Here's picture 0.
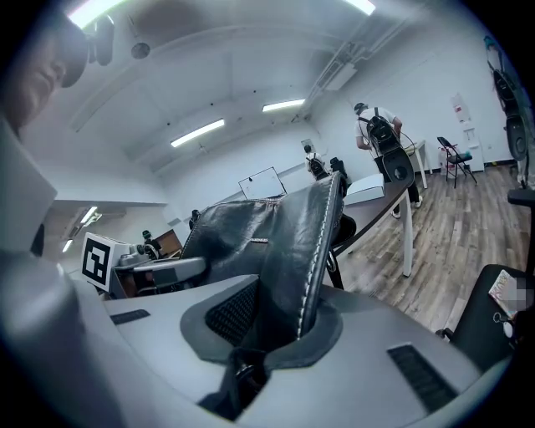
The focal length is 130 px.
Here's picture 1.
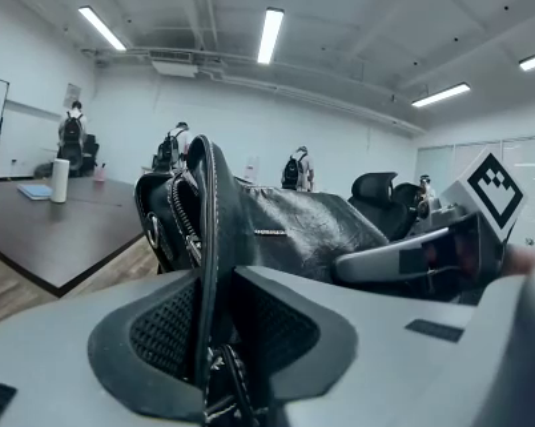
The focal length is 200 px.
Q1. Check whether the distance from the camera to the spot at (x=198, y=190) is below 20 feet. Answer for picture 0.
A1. yes

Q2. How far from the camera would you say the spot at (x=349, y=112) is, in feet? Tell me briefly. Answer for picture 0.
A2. 9.3 feet, roughly.

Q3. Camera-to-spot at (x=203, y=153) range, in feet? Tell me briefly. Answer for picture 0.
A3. It's roughly 11.9 feet from the lens.

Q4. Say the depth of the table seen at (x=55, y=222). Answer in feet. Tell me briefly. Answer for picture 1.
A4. Maybe 1.4 feet.

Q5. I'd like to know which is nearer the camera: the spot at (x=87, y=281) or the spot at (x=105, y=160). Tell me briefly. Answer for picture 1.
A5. The spot at (x=87, y=281) sits closer.

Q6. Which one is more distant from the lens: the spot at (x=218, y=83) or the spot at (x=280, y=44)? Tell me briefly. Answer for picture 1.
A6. The farther one is the spot at (x=218, y=83).

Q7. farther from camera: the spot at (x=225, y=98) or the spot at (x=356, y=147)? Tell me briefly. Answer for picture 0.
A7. I think the spot at (x=356, y=147).

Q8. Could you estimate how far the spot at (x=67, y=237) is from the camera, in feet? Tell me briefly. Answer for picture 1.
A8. 1.3 feet, roughly.

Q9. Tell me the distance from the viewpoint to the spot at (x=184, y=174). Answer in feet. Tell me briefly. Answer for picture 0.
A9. Around 11.5 feet.

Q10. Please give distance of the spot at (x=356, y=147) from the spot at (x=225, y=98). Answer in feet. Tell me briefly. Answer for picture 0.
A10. It's about 12.9 feet.

